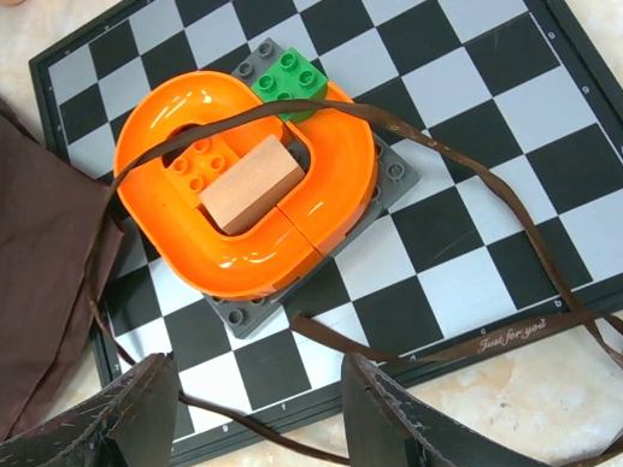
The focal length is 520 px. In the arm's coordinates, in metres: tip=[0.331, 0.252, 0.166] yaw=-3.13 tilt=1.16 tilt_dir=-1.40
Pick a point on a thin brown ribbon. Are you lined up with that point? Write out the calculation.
Thin brown ribbon: pixel (536, 327)
Where the gripper would land if lowered vertically: (346, 394)
Gap right in the picture ~ 0.089 m
Gap up in the picture ~ 0.025 m
Picture right, in the arm's axes = (cos(yaw), sin(yaw)) = (cos(-3.13), sin(-3.13)) = (-1.000, -0.012)
Picture up, in the arm's axes = (-sin(yaw), cos(yaw)) = (0.012, -1.000)
Move = gap right * picture right + gap up * picture up = 0.089 * (-1.000, -0.012) + 0.025 * (0.012, -1.000) = (-0.089, -0.026) m
Goal = tip + move = (0.331, 0.252) + (-0.089, -0.026) = (0.242, 0.226) m
Distance to move = sqrt((-0.089)**2 + (-0.026)**2) = 0.093 m
Lined up (within 0.02 m)? 0.093 >= 0.02, so no
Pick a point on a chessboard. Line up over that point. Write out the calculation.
Chessboard: pixel (487, 69)
Where the gripper would land if lowered vertically: (346, 394)
Gap right in the picture ~ 0.084 m
Gap up in the picture ~ 0.164 m
Picture right, in the arm's axes = (cos(yaw), sin(yaw)) = (cos(-3.13), sin(-3.13)) = (-1.000, -0.012)
Picture up, in the arm's axes = (-sin(yaw), cos(yaw)) = (0.012, -1.000)
Move = gap right * picture right + gap up * picture up = 0.084 * (-1.000, -0.012) + 0.164 * (0.012, -1.000) = (-0.082, -0.165) m
Goal = tip + move = (0.331, 0.252) + (-0.082, -0.165) = (0.249, 0.087) m
Distance to move = sqrt((-0.082)**2 + (-0.165)**2) = 0.184 m
Lined up before the move (within 0.02 m)? 0.184 >= 0.02, so no
